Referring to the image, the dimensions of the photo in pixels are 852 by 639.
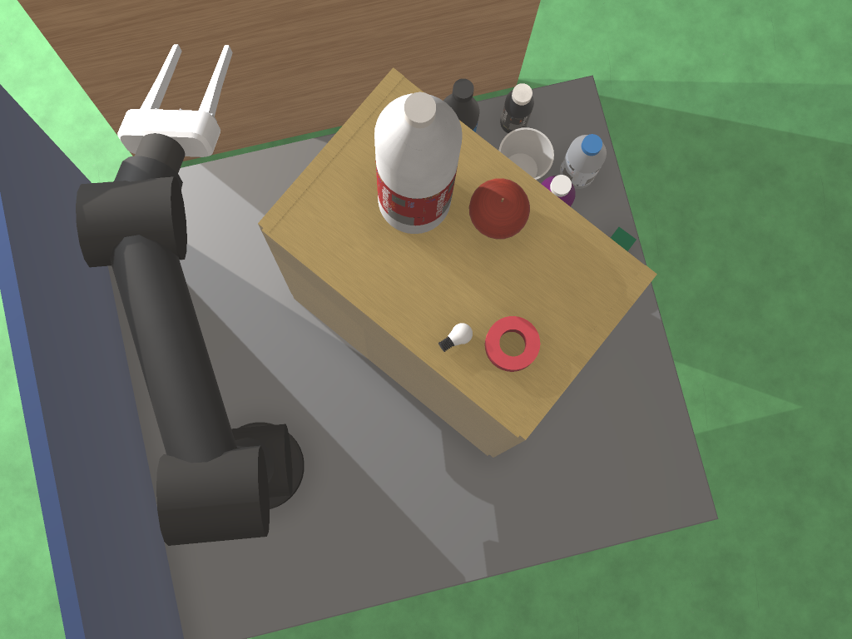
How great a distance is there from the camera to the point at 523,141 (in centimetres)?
179.1

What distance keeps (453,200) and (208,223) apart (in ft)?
1.910

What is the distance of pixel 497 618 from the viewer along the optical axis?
2.383 m

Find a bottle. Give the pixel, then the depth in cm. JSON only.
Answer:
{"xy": [583, 160], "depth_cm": 171.4}

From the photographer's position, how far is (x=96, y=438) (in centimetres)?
145.4

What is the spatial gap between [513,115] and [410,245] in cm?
49.0

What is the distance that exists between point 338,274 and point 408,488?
20.19 inches

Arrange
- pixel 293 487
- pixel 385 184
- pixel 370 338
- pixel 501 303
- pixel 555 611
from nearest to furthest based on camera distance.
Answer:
1. pixel 385 184
2. pixel 501 303
3. pixel 370 338
4. pixel 293 487
5. pixel 555 611

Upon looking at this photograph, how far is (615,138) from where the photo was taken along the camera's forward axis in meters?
2.567

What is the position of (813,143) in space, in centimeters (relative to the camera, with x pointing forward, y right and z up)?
(257.8, 88.5, 40.2)

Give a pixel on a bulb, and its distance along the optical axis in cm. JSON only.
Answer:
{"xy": [457, 336], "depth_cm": 130.9}

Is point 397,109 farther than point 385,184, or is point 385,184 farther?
point 385,184

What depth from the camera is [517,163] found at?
1825 millimetres

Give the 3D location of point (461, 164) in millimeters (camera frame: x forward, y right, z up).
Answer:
(1367, 43, 188)

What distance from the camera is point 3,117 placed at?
1371mm

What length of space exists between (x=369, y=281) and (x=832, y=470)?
59.52 inches

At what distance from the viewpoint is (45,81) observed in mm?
2554

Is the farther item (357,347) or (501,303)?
(357,347)

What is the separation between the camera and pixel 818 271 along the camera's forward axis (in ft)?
8.294
